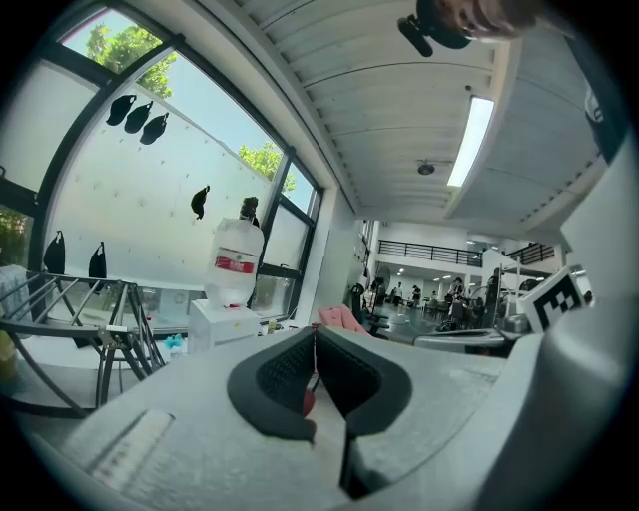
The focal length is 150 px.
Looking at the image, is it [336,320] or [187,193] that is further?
[336,320]

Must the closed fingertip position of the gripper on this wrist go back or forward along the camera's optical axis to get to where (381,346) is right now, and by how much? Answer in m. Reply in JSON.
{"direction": "back", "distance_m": 0.038}

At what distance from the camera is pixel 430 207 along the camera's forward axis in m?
2.501

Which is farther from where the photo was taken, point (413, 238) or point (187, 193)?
point (413, 238)

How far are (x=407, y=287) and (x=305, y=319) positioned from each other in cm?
402.4

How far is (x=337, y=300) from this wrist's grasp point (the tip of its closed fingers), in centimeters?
188.0

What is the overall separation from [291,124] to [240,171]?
75.2 cm

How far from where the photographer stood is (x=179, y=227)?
2.836ft

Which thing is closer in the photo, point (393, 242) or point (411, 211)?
point (411, 211)

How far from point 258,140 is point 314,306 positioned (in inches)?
84.22

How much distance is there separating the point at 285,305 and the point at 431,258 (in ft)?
15.660

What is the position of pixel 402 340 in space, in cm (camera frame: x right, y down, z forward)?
(154.0, 155.9, 220.5)

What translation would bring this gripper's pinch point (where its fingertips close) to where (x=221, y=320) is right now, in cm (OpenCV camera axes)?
(-42.5, 25.2, 46.2)

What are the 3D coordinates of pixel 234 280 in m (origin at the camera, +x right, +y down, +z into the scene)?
(-0.385, 0.136, 0.660)

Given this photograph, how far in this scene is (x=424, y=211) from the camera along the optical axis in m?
2.585

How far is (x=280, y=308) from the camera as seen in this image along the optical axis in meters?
2.047

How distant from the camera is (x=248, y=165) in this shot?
127.2 centimetres

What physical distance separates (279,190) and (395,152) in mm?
1597

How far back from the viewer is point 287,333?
9.5 cm

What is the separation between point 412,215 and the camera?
2.711 meters

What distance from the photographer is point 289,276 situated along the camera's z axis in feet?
6.559

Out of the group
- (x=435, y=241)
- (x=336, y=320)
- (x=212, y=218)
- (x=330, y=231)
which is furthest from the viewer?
(x=435, y=241)

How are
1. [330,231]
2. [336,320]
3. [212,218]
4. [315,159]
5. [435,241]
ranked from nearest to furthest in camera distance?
1. [212,218]
2. [336,320]
3. [315,159]
4. [330,231]
5. [435,241]

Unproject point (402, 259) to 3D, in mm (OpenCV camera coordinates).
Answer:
(2953, 255, 4653)

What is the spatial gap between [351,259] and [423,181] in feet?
5.669

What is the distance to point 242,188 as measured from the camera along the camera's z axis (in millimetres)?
1275

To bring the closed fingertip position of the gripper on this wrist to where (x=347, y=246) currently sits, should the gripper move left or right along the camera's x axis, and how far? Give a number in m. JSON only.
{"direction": "right", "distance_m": 0.432}
